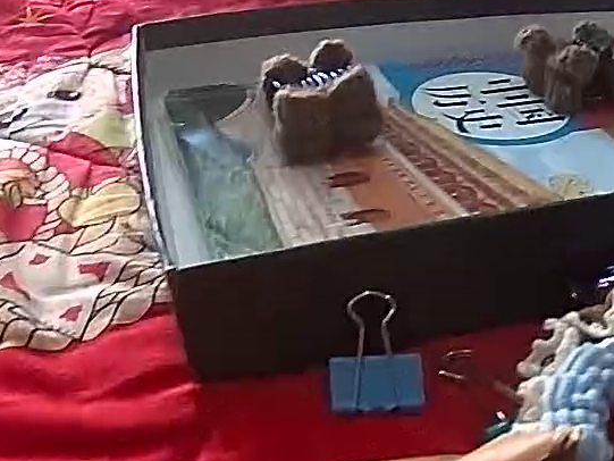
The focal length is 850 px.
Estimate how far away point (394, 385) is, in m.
0.23
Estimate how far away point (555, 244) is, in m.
0.25
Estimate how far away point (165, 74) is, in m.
0.37
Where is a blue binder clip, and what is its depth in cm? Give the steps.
Location: (368, 380)
Edges: (373, 291), (377, 412)
Apparent span = sqrt((377 - 373)^2 + (412 - 291)^2) = 121 px
Physical span: about 3.4 cm
Depth = focal length * physical span / apparent span = 850 * 3.4 / 121 = 23.9 cm
